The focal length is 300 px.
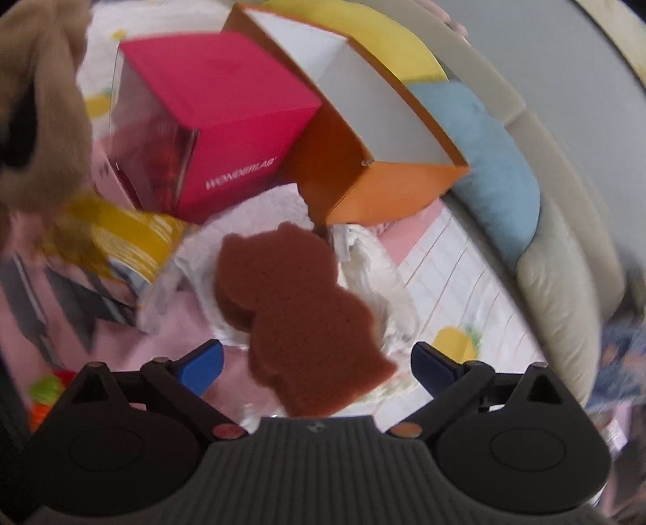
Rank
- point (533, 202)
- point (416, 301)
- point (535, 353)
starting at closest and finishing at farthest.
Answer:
point (416, 301), point (535, 353), point (533, 202)

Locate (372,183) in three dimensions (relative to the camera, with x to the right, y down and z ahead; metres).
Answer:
(0.042, -0.071, 0.232)

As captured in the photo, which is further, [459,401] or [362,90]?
[362,90]

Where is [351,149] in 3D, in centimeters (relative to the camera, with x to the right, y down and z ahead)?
(2.4, -9.0, 20.7)

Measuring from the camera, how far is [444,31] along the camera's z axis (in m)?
0.834

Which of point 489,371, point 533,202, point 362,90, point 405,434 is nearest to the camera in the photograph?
point 405,434

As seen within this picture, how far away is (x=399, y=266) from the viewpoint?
31.8cm

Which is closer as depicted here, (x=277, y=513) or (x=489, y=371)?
(x=277, y=513)

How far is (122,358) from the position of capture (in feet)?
0.494

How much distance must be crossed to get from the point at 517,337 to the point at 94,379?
528mm

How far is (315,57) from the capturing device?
373 mm

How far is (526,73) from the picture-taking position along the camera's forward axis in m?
0.819

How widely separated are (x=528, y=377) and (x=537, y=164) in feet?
3.814

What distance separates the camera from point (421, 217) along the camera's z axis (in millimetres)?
390

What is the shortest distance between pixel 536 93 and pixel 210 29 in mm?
1226

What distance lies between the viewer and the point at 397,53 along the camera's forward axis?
1.561ft

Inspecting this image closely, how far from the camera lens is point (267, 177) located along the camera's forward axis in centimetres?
25.1

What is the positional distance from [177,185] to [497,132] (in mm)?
633

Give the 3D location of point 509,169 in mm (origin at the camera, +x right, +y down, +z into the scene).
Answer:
(367, -198, 473)

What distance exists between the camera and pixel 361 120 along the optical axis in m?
0.381

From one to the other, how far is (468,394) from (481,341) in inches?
13.37

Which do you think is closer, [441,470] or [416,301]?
[441,470]

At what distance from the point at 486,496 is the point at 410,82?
644mm
